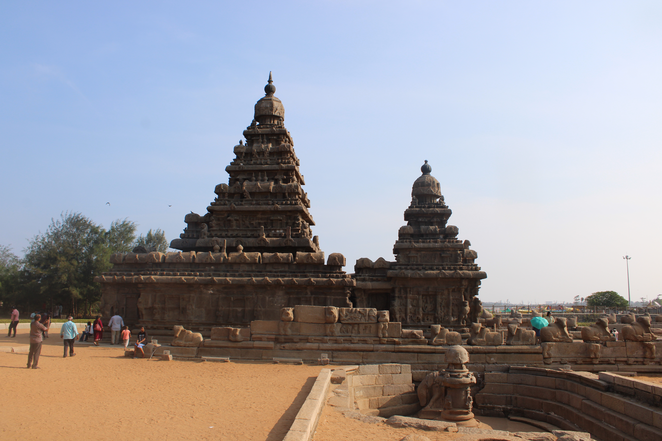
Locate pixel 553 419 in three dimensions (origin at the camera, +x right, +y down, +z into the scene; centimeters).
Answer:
(587, 525, 1170)

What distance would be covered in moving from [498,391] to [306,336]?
5990 millimetres

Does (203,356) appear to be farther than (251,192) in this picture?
No

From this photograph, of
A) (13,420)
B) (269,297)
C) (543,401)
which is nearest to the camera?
(13,420)

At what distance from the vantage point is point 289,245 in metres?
22.3

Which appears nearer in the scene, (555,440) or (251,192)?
(555,440)

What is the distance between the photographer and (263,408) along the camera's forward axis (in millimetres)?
8289

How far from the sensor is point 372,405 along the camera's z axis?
11969mm

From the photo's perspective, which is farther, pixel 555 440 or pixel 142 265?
pixel 142 265

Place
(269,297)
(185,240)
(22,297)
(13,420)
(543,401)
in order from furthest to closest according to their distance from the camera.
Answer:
(22,297)
(185,240)
(269,297)
(543,401)
(13,420)

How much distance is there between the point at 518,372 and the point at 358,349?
485cm

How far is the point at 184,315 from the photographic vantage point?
19531 millimetres

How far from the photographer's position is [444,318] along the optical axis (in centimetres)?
2219

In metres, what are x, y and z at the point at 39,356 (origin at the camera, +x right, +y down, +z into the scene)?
(-8.36, 3.90, 12.73)

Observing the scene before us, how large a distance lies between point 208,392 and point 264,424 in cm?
276

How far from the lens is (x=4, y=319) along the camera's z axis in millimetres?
31625

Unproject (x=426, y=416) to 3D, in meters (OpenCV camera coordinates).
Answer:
(2.40, 4.95, 11.19)

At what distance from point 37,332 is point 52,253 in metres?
30.4

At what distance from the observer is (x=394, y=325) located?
46.4ft

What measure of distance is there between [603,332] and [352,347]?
7.96 meters

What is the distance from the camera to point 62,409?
7949 millimetres

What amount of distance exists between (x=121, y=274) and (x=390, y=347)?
1297 cm

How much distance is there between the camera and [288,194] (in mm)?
24594
